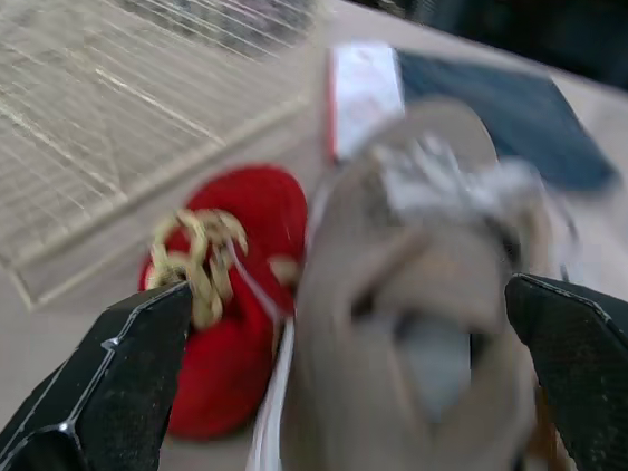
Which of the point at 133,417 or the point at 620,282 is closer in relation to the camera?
the point at 133,417

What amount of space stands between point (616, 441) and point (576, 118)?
0.430 meters

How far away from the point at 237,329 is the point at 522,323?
10.2cm

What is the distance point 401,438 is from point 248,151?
0.249 metres

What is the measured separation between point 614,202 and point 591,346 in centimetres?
32.2

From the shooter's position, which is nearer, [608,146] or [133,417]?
[133,417]

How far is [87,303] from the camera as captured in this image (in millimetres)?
214

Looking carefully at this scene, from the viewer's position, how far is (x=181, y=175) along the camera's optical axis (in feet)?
0.928

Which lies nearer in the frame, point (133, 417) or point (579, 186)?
point (133, 417)

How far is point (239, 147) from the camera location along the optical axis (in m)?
0.317

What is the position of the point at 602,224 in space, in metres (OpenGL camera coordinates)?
(0.214, 0.008, -0.316)

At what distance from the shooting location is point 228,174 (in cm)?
23.3

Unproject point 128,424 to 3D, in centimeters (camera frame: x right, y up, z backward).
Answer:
(-2.9, -3.0, -6.6)

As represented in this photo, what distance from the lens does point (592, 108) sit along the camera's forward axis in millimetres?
447

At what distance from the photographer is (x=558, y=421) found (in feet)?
0.266

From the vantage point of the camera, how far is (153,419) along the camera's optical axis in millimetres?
75

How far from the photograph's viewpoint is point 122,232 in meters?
0.245
